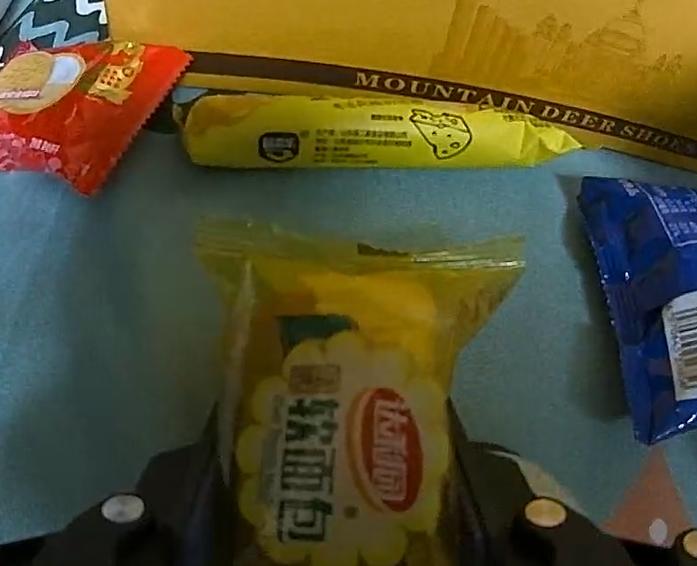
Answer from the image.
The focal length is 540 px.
Question: What depth would a depth sensor at the camera report for point (122, 29)?
Answer: 0.159 meters

Question: hey which is further back, the yellow cheese stick packet seen at (374, 133) or the yellow bread packet seen at (356, 418)
Answer: the yellow cheese stick packet

Question: Estimate depth: point (487, 298).
Answer: 0.114 meters

Question: Quick one: depth of the cloth seen at (638, 499)?
Answer: 0.124 meters

Question: Identify the one closer to the camera: point (593, 237) or point (200, 421).
Answer: point (200, 421)

Question: What's nearer the camera in this picture, point (502, 163) or the red biscuit packet seen at (60, 109)?
Answer: the red biscuit packet seen at (60, 109)

Question: Range to point (246, 393)?
Answer: 0.094 meters

